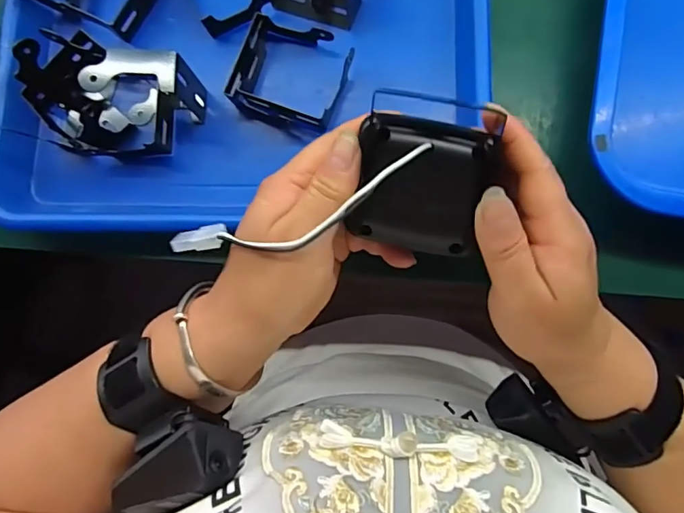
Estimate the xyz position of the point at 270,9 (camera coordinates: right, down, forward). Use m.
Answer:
(-0.051, -0.177, 0.335)

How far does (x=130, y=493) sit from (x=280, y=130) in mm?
233

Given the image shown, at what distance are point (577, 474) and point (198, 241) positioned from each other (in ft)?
0.721

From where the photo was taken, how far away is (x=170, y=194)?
344mm

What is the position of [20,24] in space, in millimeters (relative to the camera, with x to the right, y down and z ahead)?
(-222, -162, 330)

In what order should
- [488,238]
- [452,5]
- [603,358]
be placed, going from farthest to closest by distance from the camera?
[452,5], [603,358], [488,238]

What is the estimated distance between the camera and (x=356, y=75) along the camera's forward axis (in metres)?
0.335

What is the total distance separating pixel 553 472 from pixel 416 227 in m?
0.135

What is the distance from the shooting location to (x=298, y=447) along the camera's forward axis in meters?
0.254

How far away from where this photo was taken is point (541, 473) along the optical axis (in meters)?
0.249

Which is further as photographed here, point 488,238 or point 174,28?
point 174,28

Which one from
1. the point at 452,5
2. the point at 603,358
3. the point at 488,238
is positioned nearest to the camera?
the point at 488,238

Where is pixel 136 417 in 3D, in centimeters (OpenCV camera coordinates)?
(-10.5, 8.0, 26.8)

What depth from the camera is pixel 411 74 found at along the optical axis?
1.088ft

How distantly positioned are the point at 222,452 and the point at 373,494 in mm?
73

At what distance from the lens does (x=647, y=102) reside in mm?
318

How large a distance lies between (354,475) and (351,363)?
14.0cm

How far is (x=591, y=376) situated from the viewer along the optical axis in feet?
0.834

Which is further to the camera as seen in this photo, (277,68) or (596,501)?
(277,68)

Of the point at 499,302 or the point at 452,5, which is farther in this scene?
the point at 452,5

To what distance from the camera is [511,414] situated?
0.989ft

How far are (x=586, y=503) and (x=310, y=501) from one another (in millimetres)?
124

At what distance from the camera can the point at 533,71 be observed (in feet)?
1.068
